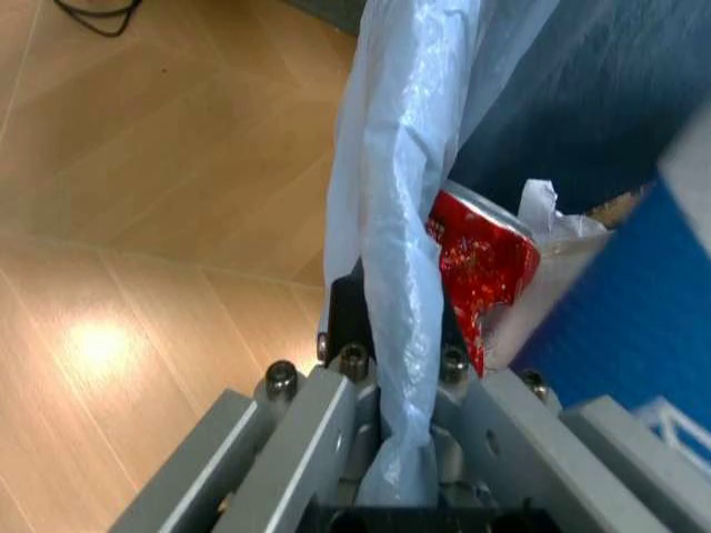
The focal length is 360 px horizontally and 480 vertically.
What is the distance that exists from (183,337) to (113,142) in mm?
355

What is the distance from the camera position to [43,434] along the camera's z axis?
64.6 centimetres

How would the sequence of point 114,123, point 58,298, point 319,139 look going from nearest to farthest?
point 58,298 → point 114,123 → point 319,139

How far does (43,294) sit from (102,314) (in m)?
0.10

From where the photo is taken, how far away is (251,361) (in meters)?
0.79

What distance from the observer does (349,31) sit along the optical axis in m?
1.03

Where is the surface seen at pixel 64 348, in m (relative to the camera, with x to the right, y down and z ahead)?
(-0.551, 0.116, 0.683)

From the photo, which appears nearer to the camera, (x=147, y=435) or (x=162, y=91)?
(x=147, y=435)

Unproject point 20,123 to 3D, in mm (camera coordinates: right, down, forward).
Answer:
(-678, -218, 730)

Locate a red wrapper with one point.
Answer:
[478,268]

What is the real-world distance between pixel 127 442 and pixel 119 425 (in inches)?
1.11

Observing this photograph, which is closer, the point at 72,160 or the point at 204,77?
the point at 72,160

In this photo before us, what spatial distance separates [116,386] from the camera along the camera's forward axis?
697mm

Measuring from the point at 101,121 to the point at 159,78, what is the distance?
5.73 inches

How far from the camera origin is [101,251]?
2.410 ft

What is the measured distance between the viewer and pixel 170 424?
0.71 metres

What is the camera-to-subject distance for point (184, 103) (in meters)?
0.85

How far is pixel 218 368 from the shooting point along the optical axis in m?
0.77
